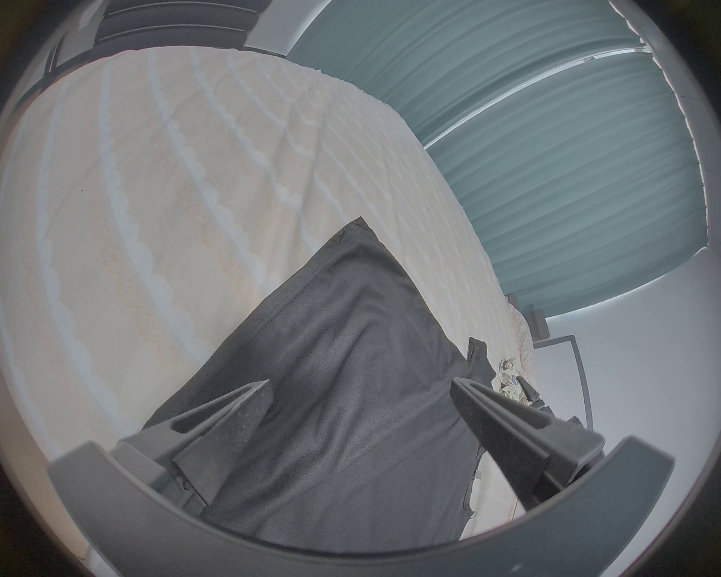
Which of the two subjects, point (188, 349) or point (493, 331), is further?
point (493, 331)

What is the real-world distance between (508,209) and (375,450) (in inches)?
63.43

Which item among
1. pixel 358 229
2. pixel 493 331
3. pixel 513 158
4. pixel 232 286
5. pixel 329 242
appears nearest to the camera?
pixel 232 286

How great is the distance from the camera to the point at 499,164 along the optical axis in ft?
3.286

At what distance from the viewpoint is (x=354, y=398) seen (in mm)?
173

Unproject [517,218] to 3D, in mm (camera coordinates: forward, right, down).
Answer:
(1133, 1148, -505)

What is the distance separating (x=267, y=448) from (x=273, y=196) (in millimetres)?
226

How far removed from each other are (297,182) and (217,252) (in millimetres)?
131

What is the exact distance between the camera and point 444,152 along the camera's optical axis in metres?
1.136

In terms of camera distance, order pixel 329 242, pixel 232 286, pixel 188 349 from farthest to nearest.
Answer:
pixel 329 242
pixel 232 286
pixel 188 349

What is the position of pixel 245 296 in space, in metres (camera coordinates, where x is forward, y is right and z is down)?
(0.141, -0.091, 0.006)

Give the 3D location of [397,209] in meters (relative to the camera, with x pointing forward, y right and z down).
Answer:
(0.370, 0.074, -0.157)

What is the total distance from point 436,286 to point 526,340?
1.152 metres

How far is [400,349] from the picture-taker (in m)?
0.244

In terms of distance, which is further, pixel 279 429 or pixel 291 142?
pixel 291 142

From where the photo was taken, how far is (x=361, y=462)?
0.496 feet

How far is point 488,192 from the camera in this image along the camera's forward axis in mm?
1147

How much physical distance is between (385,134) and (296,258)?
0.596 m

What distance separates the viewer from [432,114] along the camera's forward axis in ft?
3.281

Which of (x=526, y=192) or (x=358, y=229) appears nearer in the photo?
(x=358, y=229)

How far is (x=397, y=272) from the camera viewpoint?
28.5 cm

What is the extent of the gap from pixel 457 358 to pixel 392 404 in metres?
0.201

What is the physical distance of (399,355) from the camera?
0.240 metres
